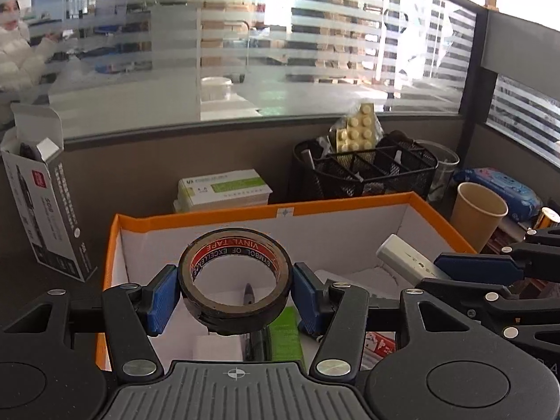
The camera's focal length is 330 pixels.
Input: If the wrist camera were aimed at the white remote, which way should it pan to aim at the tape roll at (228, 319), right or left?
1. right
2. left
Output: 2
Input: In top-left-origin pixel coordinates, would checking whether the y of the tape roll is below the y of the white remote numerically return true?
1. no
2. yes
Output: 1
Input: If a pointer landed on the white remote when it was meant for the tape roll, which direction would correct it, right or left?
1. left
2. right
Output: 1
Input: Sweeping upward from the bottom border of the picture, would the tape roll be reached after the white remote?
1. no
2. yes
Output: 1
